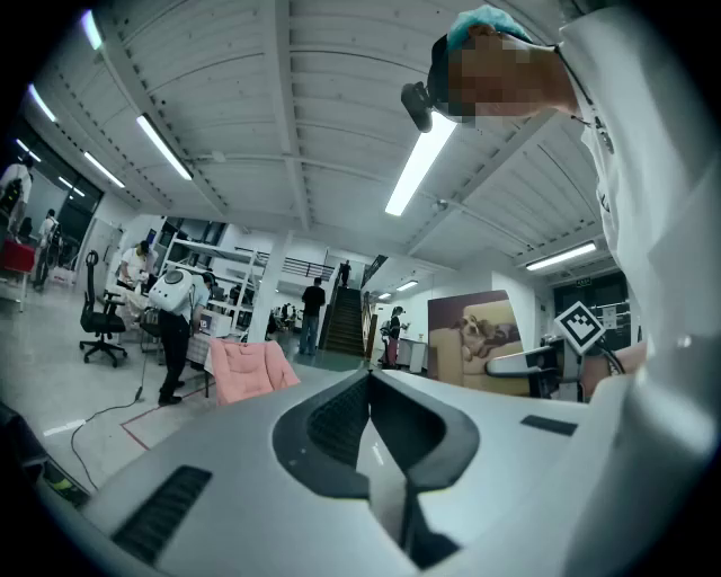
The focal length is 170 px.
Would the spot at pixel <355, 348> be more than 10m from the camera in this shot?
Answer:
no
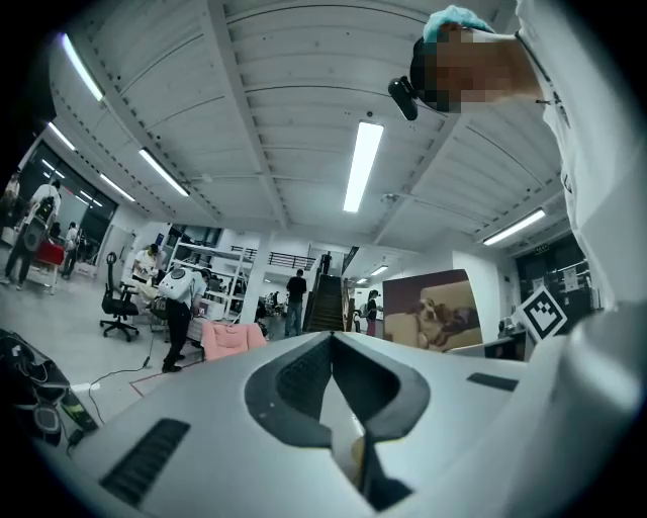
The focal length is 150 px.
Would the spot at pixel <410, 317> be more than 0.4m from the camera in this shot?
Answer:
no
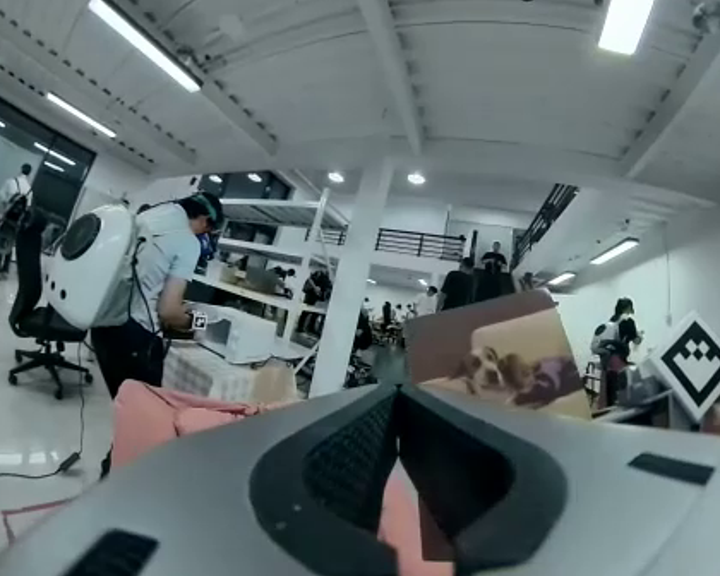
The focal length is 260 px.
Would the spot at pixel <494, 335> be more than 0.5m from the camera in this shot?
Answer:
no
